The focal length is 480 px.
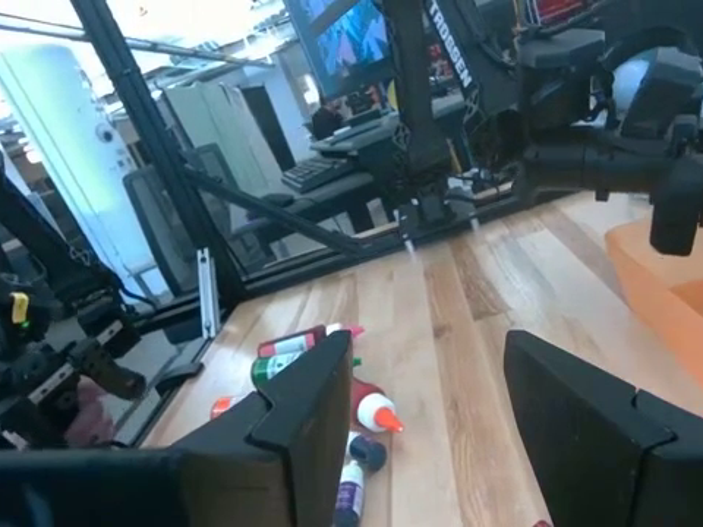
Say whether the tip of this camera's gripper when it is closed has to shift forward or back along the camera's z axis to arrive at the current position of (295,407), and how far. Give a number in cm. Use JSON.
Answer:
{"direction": "back", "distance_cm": 3.8}

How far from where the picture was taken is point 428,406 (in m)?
0.38

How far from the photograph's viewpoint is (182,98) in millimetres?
4268

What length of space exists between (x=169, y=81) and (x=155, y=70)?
0.13 metres

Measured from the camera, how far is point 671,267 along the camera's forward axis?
0.37 m

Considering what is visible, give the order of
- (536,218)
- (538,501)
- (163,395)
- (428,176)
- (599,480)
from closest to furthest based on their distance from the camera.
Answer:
1. (599,480)
2. (538,501)
3. (163,395)
4. (536,218)
5. (428,176)

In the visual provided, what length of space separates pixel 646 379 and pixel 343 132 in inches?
48.40

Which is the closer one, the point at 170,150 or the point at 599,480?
the point at 599,480

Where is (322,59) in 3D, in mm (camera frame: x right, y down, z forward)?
(-82, -605, 1423)

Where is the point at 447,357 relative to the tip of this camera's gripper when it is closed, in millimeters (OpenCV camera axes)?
(71, 68, 327)

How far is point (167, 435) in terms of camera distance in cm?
49.9

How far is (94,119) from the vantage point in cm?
386.5

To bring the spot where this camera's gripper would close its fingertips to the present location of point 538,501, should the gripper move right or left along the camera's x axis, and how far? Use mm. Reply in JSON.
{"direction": "right", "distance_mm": 90}

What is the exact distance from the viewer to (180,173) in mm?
742

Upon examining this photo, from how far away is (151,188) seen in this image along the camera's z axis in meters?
2.12

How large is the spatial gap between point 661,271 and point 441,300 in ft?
0.76

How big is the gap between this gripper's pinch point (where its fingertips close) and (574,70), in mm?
332

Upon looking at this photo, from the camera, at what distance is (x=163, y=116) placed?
73.3 cm

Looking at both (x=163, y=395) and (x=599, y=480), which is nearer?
(x=599, y=480)

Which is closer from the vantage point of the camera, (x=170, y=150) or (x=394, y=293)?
(x=394, y=293)

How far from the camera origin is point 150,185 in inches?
83.41

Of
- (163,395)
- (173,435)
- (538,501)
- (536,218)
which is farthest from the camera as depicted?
(536,218)

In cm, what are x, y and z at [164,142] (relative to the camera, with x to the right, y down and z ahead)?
(-27.5, -17.9, 72.7)

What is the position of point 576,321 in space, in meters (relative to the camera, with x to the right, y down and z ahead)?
(0.201, 0.052, 0.411)

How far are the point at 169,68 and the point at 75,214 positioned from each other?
61.12 inches

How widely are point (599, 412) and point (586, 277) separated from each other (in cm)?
45.6

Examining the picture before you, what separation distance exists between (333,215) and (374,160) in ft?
0.53
